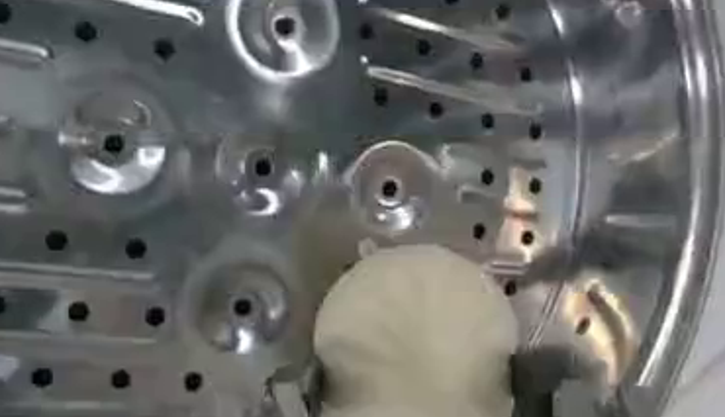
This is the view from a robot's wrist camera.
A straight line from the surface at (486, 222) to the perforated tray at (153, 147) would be 13 cm long.
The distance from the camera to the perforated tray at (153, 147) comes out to 22 cm.
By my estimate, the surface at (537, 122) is 27 cm from the camera.
